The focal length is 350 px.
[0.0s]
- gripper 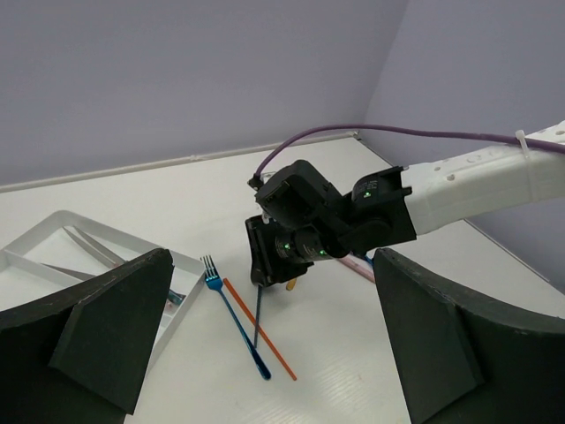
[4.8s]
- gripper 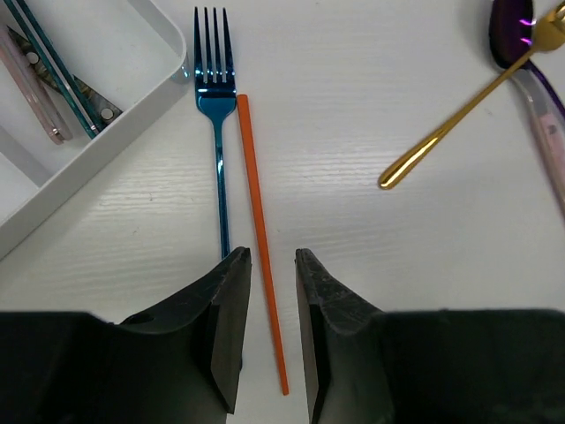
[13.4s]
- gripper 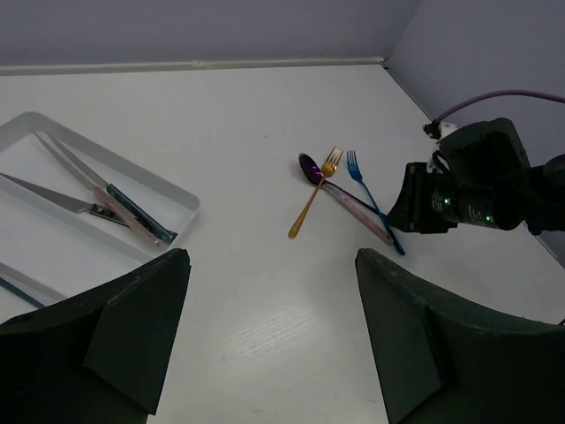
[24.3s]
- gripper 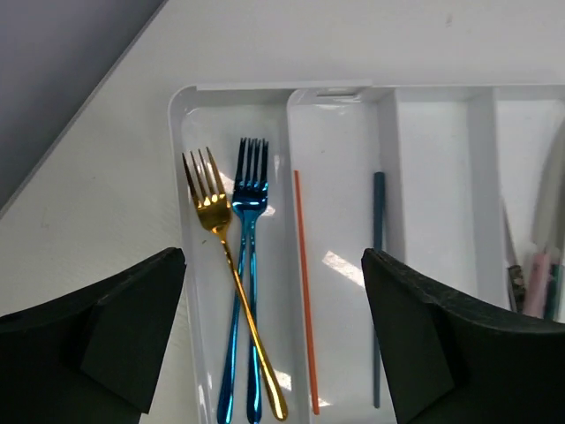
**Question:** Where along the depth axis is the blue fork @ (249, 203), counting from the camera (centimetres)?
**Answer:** 25.1

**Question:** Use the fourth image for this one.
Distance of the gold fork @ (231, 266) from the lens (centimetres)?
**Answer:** 25.3

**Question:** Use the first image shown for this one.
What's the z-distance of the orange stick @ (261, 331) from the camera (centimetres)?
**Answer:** 49.5

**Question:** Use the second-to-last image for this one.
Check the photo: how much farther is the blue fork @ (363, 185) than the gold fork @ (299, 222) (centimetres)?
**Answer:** 9.1

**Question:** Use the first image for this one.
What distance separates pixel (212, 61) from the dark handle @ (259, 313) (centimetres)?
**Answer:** 51.0

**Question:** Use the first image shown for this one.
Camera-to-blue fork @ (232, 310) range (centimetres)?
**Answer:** 51.2

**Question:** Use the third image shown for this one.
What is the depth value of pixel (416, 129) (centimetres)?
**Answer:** 78.4

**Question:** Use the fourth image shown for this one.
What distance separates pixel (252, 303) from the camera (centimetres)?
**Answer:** 25.7

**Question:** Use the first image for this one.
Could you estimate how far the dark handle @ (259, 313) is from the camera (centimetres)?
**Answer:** 51.7

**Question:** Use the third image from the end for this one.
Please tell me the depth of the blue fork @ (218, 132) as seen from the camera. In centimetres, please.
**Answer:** 20.6

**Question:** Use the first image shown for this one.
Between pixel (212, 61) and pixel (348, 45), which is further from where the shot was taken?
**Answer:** pixel (348, 45)

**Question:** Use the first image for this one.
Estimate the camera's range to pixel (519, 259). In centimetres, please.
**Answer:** 75.6

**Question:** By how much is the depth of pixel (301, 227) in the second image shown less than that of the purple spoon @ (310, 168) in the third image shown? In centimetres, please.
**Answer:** 35.4

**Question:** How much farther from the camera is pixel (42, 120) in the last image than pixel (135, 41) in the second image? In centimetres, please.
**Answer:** 4.5

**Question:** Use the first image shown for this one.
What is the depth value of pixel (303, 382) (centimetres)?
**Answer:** 45.4

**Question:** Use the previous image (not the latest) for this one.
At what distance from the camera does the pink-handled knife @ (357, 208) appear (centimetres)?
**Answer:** 57.7

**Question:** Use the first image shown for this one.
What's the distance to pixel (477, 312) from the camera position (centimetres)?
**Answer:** 7.7

